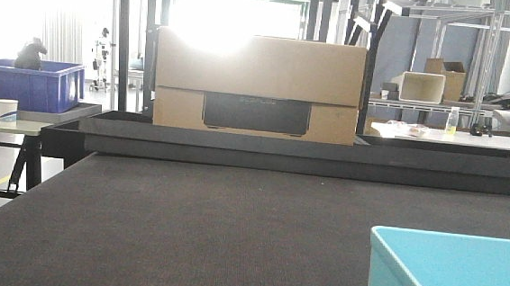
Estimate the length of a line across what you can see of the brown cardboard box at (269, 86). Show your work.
Physical size ~ 49.2 cm
Edge pixels: (156, 74), (359, 96)
Apparent size = sqrt((359 - 156)**2 + (96 - 74)**2) = 204 px
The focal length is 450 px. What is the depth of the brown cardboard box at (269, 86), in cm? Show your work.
Distance from the camera = focal length * physical size / apparent size = 450 * 49.2 / 204 = 108.5 cm
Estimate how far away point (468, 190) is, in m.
1.049
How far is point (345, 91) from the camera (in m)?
1.078
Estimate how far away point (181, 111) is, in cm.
112.9
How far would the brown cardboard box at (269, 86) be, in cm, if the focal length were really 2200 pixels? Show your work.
Distance from the camera = focal length * physical size / apparent size = 2200 * 49.2 / 204 = 530.6 cm
